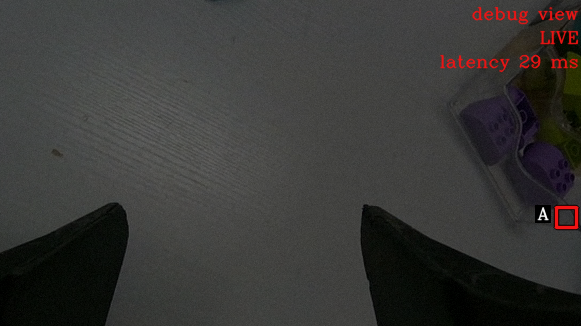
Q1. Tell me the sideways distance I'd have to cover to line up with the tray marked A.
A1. Right 29.1 cm

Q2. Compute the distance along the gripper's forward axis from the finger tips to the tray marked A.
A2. 12.9 cm

